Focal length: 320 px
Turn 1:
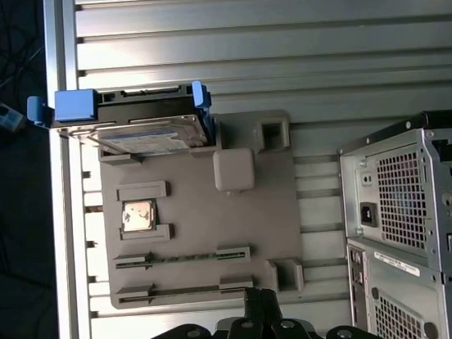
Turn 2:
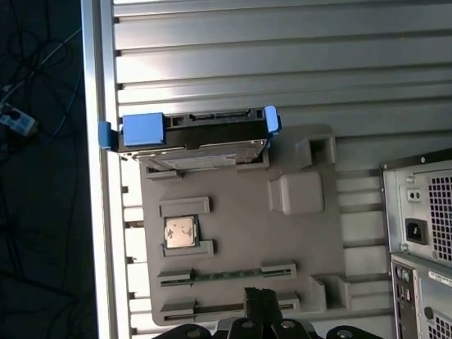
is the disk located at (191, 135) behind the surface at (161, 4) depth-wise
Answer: Nope.
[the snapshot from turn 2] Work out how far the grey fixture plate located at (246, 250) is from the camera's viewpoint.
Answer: 0.354 metres.
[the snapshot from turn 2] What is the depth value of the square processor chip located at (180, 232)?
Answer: 0.349 metres.
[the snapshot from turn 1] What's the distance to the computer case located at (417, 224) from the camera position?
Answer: 0.239 metres.
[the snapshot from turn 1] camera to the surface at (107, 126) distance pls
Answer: 0.230 metres.
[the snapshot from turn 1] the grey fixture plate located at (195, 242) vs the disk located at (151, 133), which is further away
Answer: The grey fixture plate.
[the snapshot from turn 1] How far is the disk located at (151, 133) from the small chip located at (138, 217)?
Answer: 0.134 metres.
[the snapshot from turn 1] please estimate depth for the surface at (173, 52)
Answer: 0.383 metres.
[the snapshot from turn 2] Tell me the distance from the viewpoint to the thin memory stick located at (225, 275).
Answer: 0.347 metres.
